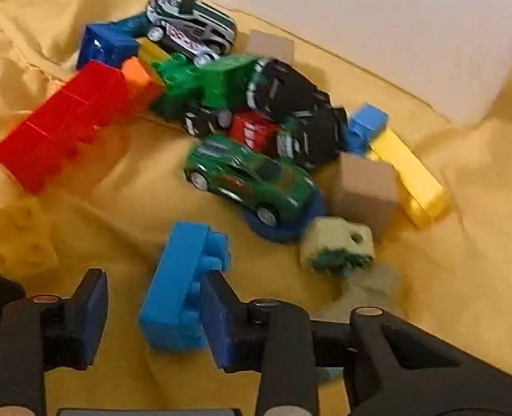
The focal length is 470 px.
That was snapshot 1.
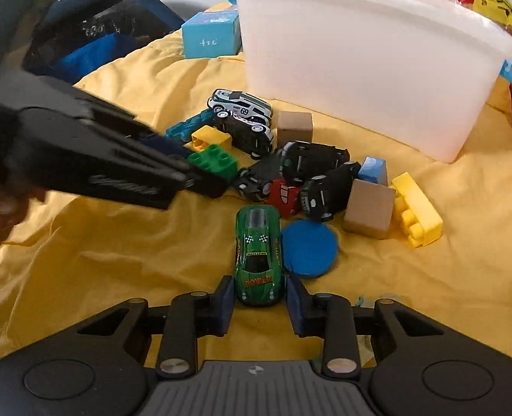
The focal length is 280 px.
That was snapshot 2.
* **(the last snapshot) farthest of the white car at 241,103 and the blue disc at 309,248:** The white car.
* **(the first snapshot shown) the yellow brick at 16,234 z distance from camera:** 6.6 inches.
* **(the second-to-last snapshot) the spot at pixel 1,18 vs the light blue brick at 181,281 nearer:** The light blue brick at 181,281.
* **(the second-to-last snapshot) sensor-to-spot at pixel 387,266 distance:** 8.2 inches.
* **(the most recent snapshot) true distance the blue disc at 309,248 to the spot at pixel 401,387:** 5.1 inches.
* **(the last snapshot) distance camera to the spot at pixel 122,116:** 6.7 inches.
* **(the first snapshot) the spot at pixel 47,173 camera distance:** 8.0 inches.
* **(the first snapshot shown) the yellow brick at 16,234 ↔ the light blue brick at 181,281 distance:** 2.7 inches.
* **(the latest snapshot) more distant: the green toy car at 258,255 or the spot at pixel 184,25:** The spot at pixel 184,25.
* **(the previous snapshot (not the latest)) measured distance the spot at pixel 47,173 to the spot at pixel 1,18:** 6.2 inches.
